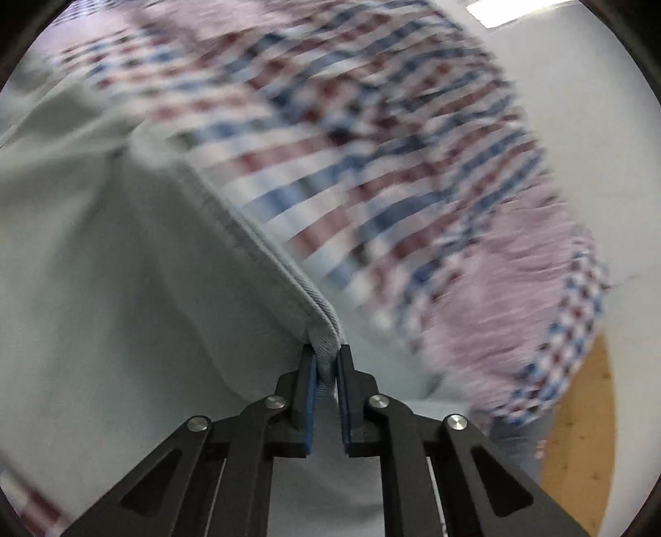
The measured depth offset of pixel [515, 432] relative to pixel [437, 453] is 344 mm.
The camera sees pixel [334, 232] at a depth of 287 mm.
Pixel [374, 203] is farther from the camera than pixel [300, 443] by 263 mm.
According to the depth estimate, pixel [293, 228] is 248 mm from the camera.
